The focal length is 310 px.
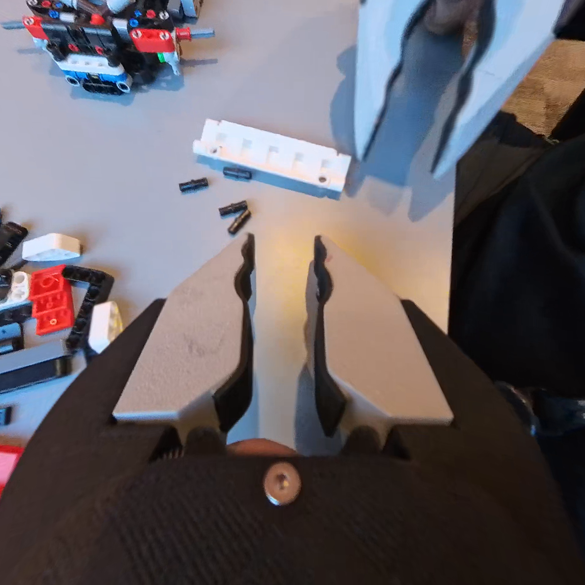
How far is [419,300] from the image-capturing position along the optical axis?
0.166 meters

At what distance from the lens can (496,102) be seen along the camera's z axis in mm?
128

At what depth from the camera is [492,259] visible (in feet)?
0.617

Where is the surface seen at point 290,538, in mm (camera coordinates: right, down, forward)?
(0, 34, 47)

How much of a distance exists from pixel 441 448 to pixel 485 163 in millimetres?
314

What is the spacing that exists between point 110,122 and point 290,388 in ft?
0.625

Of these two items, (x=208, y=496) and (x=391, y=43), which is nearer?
(x=208, y=496)

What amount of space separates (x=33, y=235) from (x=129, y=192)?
0.055 meters

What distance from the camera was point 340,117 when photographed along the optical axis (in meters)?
0.189

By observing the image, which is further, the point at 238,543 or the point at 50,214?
the point at 50,214

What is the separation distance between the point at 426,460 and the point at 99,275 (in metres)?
0.159

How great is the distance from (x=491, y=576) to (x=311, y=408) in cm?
11.1

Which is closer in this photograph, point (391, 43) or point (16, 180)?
point (391, 43)

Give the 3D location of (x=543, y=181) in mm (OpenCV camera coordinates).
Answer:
(154, -69, 189)

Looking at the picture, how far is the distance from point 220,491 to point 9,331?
0.536ft

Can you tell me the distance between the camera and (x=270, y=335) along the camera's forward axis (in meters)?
0.159

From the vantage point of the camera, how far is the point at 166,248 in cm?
16.7

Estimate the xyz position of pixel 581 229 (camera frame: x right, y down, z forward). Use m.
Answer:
(0.143, -0.032, 0.155)

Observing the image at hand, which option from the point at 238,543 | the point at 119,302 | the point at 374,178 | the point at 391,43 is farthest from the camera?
the point at 374,178

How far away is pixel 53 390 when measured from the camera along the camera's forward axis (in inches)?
5.87

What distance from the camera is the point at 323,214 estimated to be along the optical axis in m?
0.175

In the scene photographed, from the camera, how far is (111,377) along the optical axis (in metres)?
0.072

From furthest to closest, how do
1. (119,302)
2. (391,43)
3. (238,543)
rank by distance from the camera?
(119,302) > (391,43) > (238,543)
